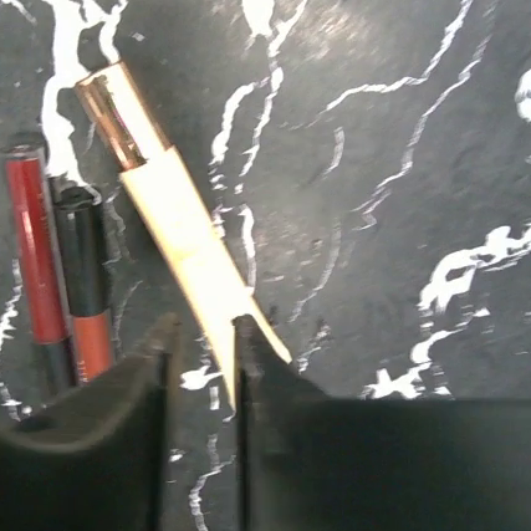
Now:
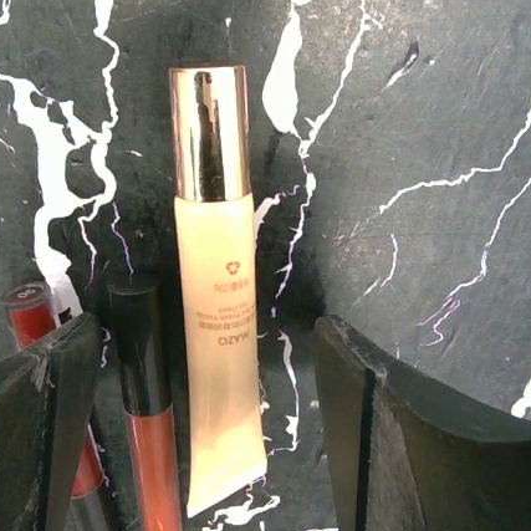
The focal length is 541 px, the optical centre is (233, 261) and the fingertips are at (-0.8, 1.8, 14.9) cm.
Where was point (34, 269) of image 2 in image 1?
[39, 132]
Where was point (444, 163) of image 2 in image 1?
[381, 72]
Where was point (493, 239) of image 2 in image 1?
[416, 140]
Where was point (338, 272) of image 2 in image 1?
[296, 157]
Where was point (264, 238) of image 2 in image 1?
[236, 124]
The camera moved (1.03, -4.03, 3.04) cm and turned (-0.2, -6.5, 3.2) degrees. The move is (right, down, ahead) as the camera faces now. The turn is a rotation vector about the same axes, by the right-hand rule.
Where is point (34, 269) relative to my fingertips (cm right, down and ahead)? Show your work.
In image 1: (39, 132)
Lens distortion: small
Without the rotation = (39, 132) rotated by (0.2, 6.5, -3.2) degrees = (99, 143)
Shift in y = 143 - 269 = -126 px
Pixels from centre = 143 - 261 = -118 px
Depth = (focal length * move down - pixels from centre * move ahead) / shift = (541 * (-4.03) - (-118) * 3.04) / (-126) = (-2180.23 - (-358.72)) / (-126) = -1821.51 / (-126) = 14.5 cm
Right of the camera = (x - centre x) * depth / focal length = (34 - 233) * 14.5 / 541 = -5.3 cm
Down from the camera = (y - centre y) * depth / focal length = (269 - 261) * 14.5 / 541 = 0.2 cm
From the fingertips = (right, down, depth) - fingertips = (-5.3, 0.2, 14.5) - (-0.8, 1.8, 14.9) = (-4.5, -1.6, -0.4) cm
If I closed now, would that point be between the fingertips? maybe
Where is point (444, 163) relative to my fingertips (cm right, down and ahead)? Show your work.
In image 1: (381, 72)
Lens distortion: small
Without the rotation = (381, 72) rotated by (0.2, 6.5, -3.2) degrees = (438, 53)
Shift in y = 53 - 163 = -110 px
Pixels from centre = 53 - 261 = -208 px
Depth = (focal length * move down - pixels from centre * move ahead) / shift = (541 * (-4.03) - (-208) * 3.04) / (-110) = (-2180.23 - (-632.32)) / (-110) = -1547.91 / (-110) = 14.1 cm
Right of the camera = (x - centre x) * depth / focal length = (444 - 233) * 14.1 / 541 = 5.5 cm
Down from the camera = (y - centre y) * depth / focal length = (163 - 261) * 14.1 / 541 = -2.6 cm
From the fingertips = (right, down, depth) - fingertips = (5.5, -2.6, 14.1) - (-0.8, 1.8, 14.9) = (6.3, -4.4, -0.8) cm
If I closed now, would that point be between the fingertips? no
